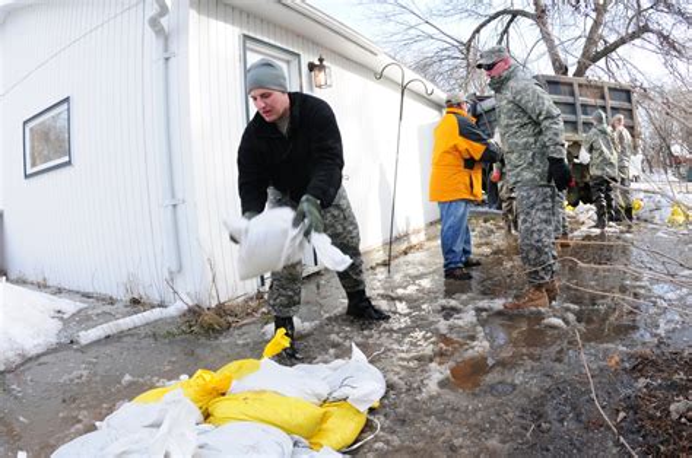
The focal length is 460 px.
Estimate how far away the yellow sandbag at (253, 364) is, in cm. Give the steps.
Edges: (220, 373), (285, 330)
Real size ≈ 37.3 cm
Apparent size = √((285 - 220)² + (373 - 330)²) = 78 px
Depth = focal length × real size / apparent size = 460 × 37.3 / 78 = 220.0 cm
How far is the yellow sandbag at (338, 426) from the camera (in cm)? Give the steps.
Edges: (348, 402), (329, 448)
Real size ≈ 20.5 cm
Apparent size = √((348 - 329)² + (448 - 402)²) = 50 px
Depth = focal length × real size / apparent size = 460 × 20.5 / 50 = 188.6 cm
